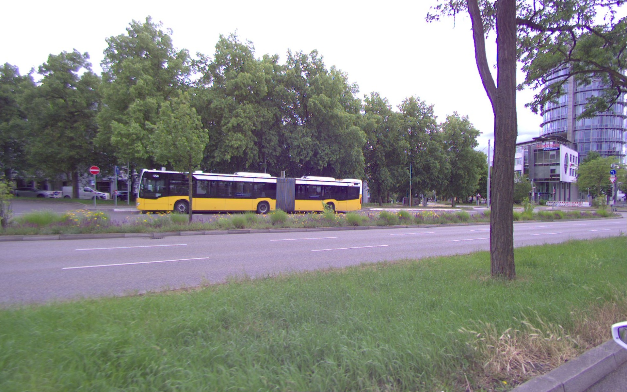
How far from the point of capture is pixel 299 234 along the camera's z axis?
13811mm

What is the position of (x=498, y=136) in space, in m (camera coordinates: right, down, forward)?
(3.14, -1.02, 5.51)

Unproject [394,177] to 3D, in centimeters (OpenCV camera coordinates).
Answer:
(1055, -272, 4325)

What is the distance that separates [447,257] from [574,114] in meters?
11.9

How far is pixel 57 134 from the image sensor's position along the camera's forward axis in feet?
101

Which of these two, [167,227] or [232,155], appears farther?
[232,155]

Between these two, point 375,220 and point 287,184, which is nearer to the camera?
point 375,220

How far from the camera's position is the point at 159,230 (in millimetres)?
13123

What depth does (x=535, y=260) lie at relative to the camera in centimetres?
661

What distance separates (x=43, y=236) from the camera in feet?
37.2

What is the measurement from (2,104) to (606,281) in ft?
168

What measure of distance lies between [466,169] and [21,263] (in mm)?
54052

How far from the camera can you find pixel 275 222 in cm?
1600

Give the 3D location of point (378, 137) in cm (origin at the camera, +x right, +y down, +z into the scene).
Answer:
(829, -777, 4261)

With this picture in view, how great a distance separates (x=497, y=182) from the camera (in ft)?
18.0

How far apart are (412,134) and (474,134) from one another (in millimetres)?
9653

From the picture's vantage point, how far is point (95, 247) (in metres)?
9.44

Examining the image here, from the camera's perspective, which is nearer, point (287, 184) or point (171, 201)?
point (171, 201)

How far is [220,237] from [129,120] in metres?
16.0

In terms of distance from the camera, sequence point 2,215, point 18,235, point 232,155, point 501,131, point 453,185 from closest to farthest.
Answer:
point 501,131 < point 18,235 < point 2,215 < point 232,155 < point 453,185

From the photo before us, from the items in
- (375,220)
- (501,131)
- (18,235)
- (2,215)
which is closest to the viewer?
(501,131)

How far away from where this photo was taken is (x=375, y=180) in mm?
44054

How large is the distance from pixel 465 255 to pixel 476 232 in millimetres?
8990
